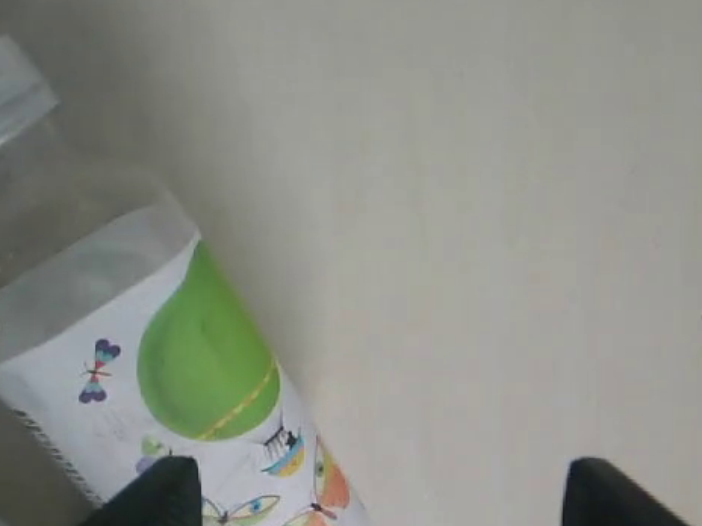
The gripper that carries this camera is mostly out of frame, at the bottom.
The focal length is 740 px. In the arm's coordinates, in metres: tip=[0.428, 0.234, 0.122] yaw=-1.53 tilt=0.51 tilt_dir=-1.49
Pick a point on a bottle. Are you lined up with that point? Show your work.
Bottle: at (85, 300)
Going straight down, the gripper lands at: (221, 340)
Gap right in the image ≈ -0.029 m
Gap up in the image ≈ 0.013 m
Image right, in the arm's axes = (cos(yaw), sin(yaw)) = (cos(-1.53), sin(-1.53)) = (0.041, -0.999)
Image up, in the arm's axes = (-sin(yaw), cos(yaw)) = (0.999, 0.041)
Move = gap right * image right + gap up * image up = -0.029 * (0.041, -0.999) + 0.013 * (0.999, 0.041) = (0.012, 0.030) m
Goal = tip + move = (0.428, 0.234) + (0.012, 0.030) = (0.440, 0.264) m
Length of the move = sqrt(0.012^2 + 0.030^2) = 0.032 m
Lined up (within 0.02 m)? 0.032 >= 0.02, so no
